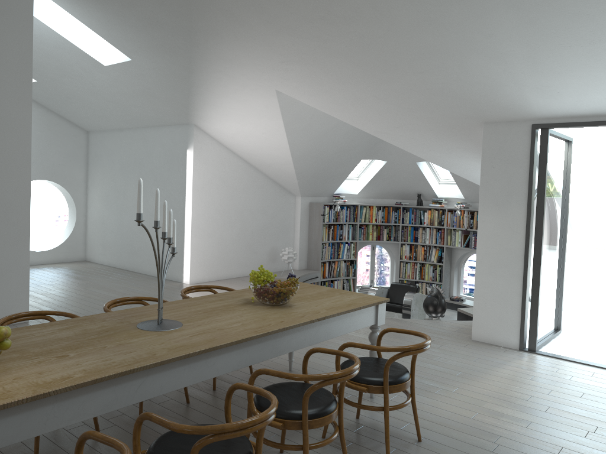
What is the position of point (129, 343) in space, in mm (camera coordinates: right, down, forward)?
(-911, 692, 2751)

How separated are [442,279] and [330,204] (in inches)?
109

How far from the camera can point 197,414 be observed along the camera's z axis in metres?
3.74

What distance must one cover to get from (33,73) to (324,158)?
4.94m

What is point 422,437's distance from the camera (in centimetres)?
353

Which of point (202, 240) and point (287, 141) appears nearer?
point (287, 141)

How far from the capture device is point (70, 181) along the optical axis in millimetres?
10368

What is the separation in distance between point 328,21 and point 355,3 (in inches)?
16.7

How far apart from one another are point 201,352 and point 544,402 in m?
3.01

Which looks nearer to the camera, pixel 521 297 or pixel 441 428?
pixel 441 428

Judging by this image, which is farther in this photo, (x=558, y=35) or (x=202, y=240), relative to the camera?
(x=202, y=240)

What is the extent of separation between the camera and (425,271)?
10961 mm

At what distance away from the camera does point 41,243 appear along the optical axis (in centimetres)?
1328

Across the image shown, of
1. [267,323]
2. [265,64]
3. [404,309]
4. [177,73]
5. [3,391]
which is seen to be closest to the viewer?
[3,391]

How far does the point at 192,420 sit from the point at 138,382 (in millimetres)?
1373

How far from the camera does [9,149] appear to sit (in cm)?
574

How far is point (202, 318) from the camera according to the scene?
330 cm

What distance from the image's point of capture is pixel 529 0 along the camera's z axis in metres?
4.01

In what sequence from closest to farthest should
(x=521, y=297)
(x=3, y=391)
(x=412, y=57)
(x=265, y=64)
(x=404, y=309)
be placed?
(x=3, y=391) < (x=412, y=57) < (x=521, y=297) < (x=265, y=64) < (x=404, y=309)

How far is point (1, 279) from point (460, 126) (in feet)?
17.8

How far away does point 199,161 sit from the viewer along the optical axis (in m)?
8.60

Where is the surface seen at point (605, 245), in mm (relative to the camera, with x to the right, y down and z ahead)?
(11748, 1337, 20399)

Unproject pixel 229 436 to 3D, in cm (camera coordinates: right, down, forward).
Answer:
(-28, 86, 201)
